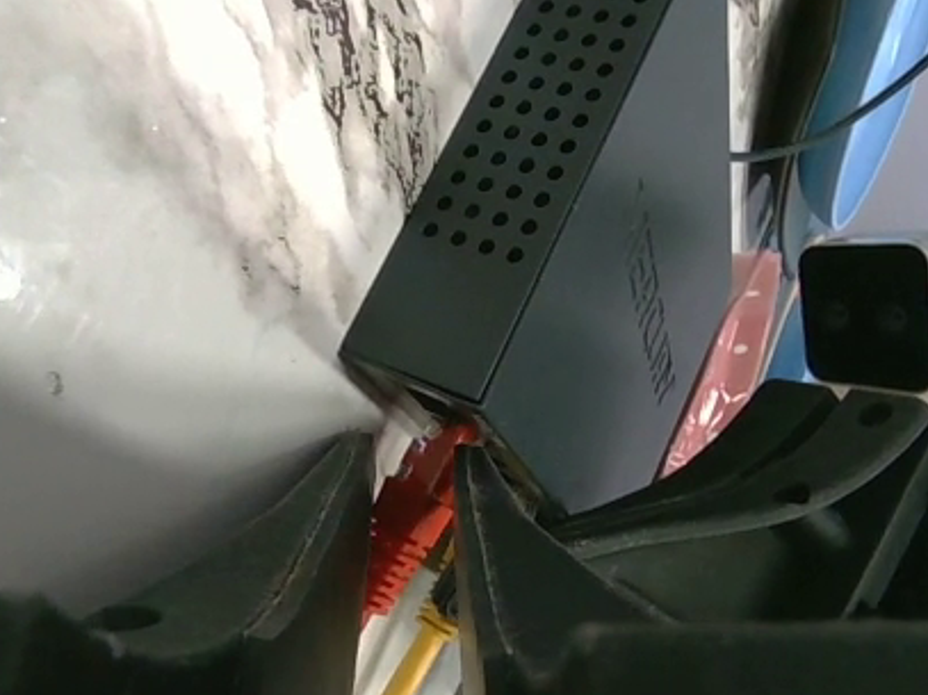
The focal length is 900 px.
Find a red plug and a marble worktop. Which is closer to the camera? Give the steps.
Red plug: pixel (404, 529), depth ≈ 15.0 cm
Marble worktop: pixel (53, 51), depth ≈ 7.8 cm
Compare the depths: 7.8 < 15.0
Answer: marble worktop
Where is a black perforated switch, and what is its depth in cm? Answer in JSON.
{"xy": [589, 187], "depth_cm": 14.2}
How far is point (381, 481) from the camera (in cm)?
15.9
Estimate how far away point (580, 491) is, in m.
0.191
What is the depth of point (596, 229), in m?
0.151
